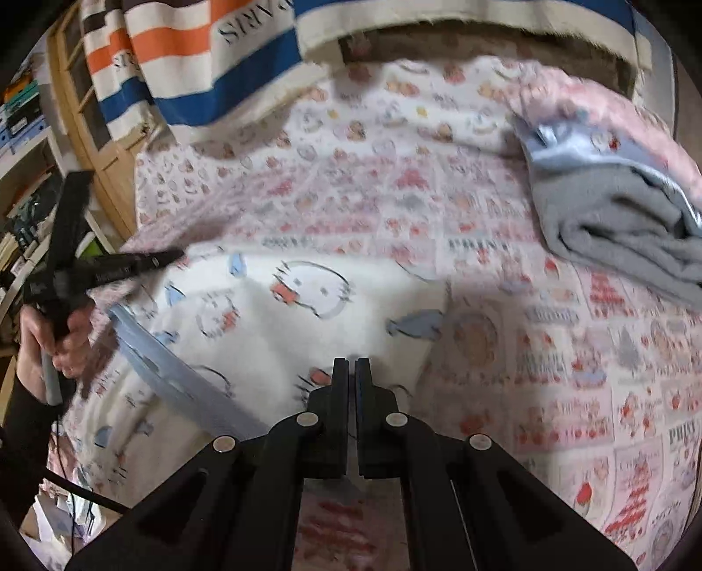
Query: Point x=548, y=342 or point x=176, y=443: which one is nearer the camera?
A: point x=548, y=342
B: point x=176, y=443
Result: B
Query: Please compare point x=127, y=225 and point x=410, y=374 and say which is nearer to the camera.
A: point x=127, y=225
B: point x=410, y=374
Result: B
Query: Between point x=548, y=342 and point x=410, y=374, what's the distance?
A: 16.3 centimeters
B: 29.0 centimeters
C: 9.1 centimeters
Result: C
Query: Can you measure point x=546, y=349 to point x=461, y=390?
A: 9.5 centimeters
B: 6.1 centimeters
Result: B
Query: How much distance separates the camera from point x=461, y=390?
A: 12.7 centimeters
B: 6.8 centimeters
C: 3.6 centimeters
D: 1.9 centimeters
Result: A
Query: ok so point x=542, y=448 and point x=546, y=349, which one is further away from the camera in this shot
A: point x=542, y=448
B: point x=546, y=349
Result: B
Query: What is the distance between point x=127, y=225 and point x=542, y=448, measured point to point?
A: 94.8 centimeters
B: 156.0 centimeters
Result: B
